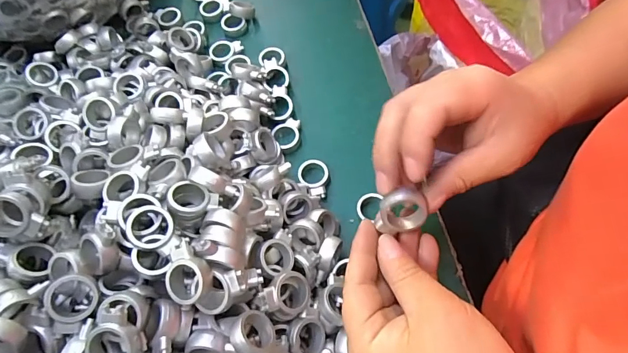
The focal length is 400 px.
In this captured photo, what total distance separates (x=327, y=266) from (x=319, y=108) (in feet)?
0.513

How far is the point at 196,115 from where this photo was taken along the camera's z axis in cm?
30.4

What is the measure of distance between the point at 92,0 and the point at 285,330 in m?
0.364

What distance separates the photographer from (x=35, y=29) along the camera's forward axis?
1.255 ft

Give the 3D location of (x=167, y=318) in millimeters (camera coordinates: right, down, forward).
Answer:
(-82, 79, 224)

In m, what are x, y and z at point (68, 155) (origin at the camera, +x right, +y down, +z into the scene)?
(-0.180, -0.016, 0.293)

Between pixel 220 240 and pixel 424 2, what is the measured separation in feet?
1.902

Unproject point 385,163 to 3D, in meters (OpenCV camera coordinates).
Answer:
(0.040, -0.007, 0.223)

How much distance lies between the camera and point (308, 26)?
0.416 meters

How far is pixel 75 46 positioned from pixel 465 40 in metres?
0.513

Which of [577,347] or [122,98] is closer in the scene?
[577,347]

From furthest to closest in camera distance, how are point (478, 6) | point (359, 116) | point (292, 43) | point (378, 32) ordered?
1. point (378, 32)
2. point (478, 6)
3. point (292, 43)
4. point (359, 116)

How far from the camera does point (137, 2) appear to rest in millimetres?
431

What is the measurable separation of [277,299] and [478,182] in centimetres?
13.9

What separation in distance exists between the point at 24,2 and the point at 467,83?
376 mm

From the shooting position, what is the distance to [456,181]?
0.759 feet

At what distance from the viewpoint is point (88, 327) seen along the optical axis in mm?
217

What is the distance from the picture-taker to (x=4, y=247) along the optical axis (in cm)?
23.8

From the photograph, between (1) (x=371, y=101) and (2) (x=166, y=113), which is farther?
(1) (x=371, y=101)

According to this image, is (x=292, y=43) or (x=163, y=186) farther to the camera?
(x=292, y=43)

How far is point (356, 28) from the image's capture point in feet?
1.347

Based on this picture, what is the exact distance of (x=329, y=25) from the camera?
414 mm

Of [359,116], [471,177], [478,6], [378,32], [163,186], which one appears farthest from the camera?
[378,32]
